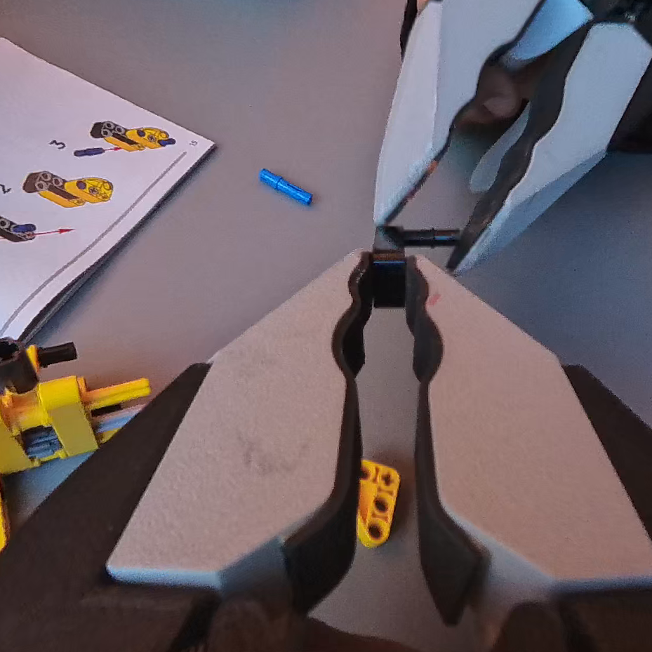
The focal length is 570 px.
[request] Which is nearest the camera out of pixel (165, 575) and pixel (387, 572)?
[reply] Pixel (165, 575) is closer to the camera.
[request] Less than 4 cm from the camera: is that where pixel (469, 603) is? Reply YES or NO.
[reply] NO
[request] From this vantage point, how far off is pixel (490, 431)?
[reply] Somewhere near 8.1 cm.
[request] Distance of pixel (602, 478) from the lens?
[reply] I'd estimate 7.2 cm.
[request] Along the viewing direction, how far away is pixel (465, 540)?
[reply] Somewhere near 6.8 cm.
[request] Can you tell how far pixel (168, 400) is from the camera?
[reply] Around 9.2 cm.
